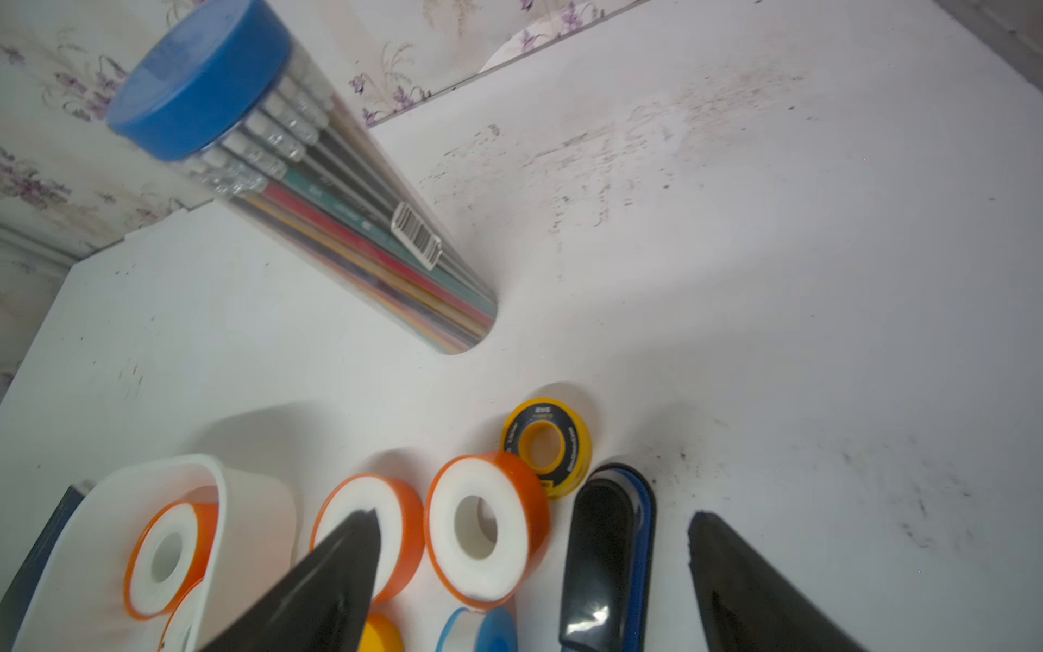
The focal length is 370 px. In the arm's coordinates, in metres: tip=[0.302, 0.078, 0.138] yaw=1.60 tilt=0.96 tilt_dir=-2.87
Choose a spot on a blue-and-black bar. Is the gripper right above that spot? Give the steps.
Blue-and-black bar: pixel (609, 552)
Where the gripper would land: (583, 527)
Offset right in the image: about 0.011 m
Offset up in the image: about -0.009 m
Image right, in the arm's axes = (cos(yaw), sin(yaw)) = (cos(1.60), sin(1.60)) = (-0.029, 1.000)
Image up, in the arm's axes = (-sin(yaw), cos(yaw)) = (-1.000, -0.029)
Move = offset right * image right + offset up * image up = 0.011 * (-0.029, 1.000) + (-0.009) * (-1.000, -0.029) = (0.009, 0.011) m
Goal = tip + move = (0.302, 0.078) + (0.009, 0.011) = (0.311, 0.089) m
Length of the move = sqrt(0.009^2 + 0.011^2) = 0.014 m
Lined up (within 0.02 m)? 0.014 < 0.02, so yes
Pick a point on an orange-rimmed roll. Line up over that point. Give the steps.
Orange-rimmed roll: pixel (478, 531)
Where the gripper would land: (583, 527)
Offset right in the image: about -0.073 m
Offset up in the image: about -0.004 m
Image right, in the arm's axes = (cos(yaw), sin(yaw)) = (cos(1.60), sin(1.60)) = (-0.029, 1.000)
Image up, in the arm's axes = (-sin(yaw), cos(yaw)) = (-1.000, -0.029)
Move = offset right * image right + offset up * image up = -0.073 * (-0.029, 1.000) + (-0.004) * (-1.000, -0.029) = (0.006, -0.073) m
Goal = tip + move = (0.302, 0.078) + (0.006, -0.073) = (0.308, 0.005) m
Length of the move = sqrt(0.006^2 + (-0.073)^2) = 0.073 m
Lined up to begin with (within 0.02 m)? 0.073 >= 0.02, so no
